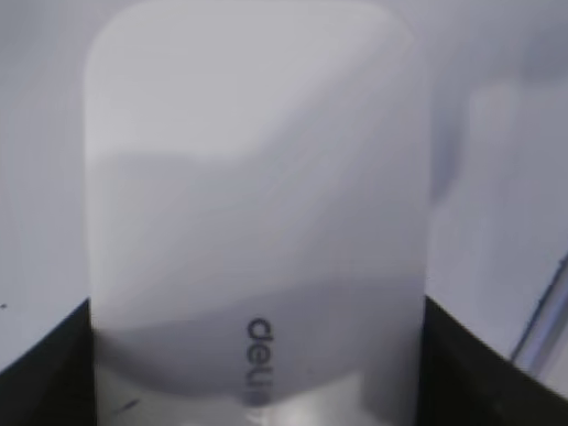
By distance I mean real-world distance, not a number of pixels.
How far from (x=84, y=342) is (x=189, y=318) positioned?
19mm

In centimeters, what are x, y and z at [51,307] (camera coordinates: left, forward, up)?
(10.2, 23.4, -4.2)

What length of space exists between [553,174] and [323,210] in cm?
19.2

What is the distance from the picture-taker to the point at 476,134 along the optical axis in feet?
0.790

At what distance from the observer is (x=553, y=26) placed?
238 mm

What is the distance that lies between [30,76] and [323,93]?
6.99 inches

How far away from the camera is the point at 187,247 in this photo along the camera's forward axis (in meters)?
0.092

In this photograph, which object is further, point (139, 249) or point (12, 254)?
point (12, 254)

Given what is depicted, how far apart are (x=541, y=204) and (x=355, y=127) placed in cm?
18.8

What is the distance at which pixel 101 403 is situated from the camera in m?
0.099

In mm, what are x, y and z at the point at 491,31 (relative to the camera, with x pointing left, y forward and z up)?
(-88, 236, 77)

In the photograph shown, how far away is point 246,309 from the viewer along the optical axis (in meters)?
0.095

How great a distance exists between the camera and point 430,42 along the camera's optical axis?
0.234 meters

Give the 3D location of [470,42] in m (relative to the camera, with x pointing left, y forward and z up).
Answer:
(-0.079, 0.236, 0.073)

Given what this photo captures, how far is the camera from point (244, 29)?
8.7 centimetres

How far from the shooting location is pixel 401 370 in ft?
0.330

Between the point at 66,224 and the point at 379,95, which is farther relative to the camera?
the point at 66,224

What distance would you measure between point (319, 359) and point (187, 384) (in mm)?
24

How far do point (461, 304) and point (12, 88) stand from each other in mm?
216

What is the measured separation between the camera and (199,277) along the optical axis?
93mm

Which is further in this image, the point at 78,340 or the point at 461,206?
the point at 461,206
